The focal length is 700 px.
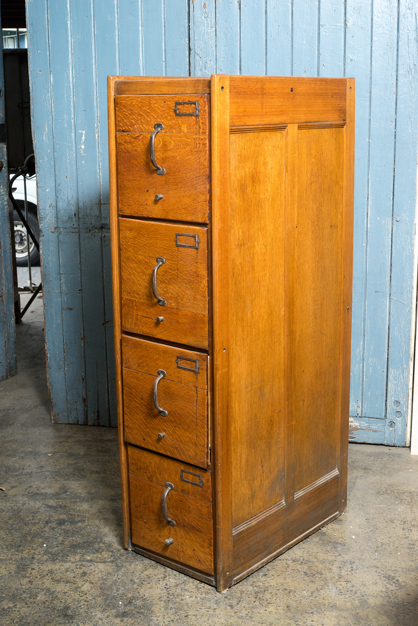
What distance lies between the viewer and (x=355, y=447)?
12.2ft

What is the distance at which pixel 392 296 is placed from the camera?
3518mm

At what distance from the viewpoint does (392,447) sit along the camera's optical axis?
3.70 meters

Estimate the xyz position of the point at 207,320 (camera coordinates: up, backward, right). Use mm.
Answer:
(-26, -2346, -6)

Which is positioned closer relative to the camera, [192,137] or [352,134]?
[192,137]

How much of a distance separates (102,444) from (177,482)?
4.35 feet

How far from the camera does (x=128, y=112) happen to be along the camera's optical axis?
236 centimetres

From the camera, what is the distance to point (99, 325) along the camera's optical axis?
155 inches

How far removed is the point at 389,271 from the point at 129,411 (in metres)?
1.59

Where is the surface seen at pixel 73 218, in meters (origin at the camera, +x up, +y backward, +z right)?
(0.52, -3.81, -0.74)

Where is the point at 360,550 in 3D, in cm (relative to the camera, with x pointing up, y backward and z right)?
(-95, -280, 61)

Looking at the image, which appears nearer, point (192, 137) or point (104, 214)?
point (192, 137)

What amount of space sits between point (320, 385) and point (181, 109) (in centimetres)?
127

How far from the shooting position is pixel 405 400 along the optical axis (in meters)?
3.62

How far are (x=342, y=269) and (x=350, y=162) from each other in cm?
43

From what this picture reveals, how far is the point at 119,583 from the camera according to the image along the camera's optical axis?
2.62 meters

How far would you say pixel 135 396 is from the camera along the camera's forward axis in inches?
103

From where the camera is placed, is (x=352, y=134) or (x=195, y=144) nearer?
(x=195, y=144)

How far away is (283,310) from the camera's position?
2.60 metres

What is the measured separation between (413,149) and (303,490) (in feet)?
5.61

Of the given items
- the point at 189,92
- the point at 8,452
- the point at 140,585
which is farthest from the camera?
the point at 8,452

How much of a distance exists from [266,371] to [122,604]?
99cm

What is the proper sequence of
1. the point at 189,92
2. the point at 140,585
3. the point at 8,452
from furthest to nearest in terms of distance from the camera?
the point at 8,452 > the point at 140,585 > the point at 189,92
